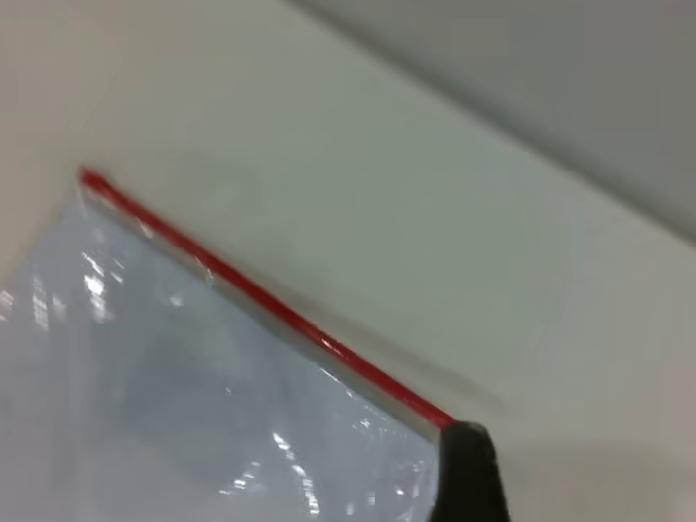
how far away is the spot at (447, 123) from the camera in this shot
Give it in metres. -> Approximately 0.493 m.
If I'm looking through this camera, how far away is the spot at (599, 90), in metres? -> Its depth is about 0.421 m.
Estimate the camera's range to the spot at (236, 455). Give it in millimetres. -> I'd say 445 mm.
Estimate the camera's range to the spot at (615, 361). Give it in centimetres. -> That's 43.9 cm.
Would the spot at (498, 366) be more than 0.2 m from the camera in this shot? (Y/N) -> Y
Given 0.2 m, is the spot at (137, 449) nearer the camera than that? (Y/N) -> N
